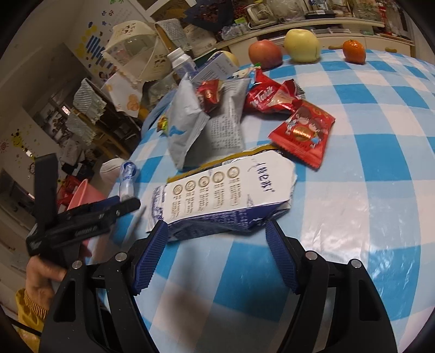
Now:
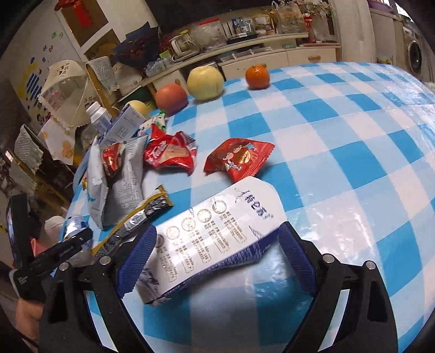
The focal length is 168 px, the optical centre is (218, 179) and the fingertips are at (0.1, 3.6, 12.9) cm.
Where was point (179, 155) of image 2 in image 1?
[290, 102]
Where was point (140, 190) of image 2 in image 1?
[240, 131]
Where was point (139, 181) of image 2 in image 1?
[239, 123]
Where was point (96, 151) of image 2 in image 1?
[187, 85]
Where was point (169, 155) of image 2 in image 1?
[280, 100]
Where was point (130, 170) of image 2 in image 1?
[232, 107]
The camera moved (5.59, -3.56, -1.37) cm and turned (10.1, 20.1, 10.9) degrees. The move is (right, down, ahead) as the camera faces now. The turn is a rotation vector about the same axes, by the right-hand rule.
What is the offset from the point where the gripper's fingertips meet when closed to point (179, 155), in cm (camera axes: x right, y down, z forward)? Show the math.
Match in image 1: (290, 102)
Lens distortion: too large to triangulate
Estimated depth ≈ 21.6 cm
Right of the camera ≈ -5.2 cm
Down from the camera ≈ -3.2 cm
From the fingertips = (right, down, depth) - fingertips = (-5.2, -3.2, 21.6) - (0.1, 3.6, 12.9) = (-5.3, -6.8, 8.7) cm
Between the fingers? no
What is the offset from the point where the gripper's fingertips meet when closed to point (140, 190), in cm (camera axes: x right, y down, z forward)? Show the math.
Match in image 1: (240, 131)
Lens distortion: too large to triangulate
Estimated depth ≈ 20.9 cm
Right of the camera ≈ -10.6 cm
Down from the camera ≈ 1.5 cm
From the fingertips = (right, down, depth) - fingertips = (-10.6, 1.5, 20.9) - (0.1, 3.6, 12.9) = (-10.7, -2.1, 8.0) cm
Between the fingers? no
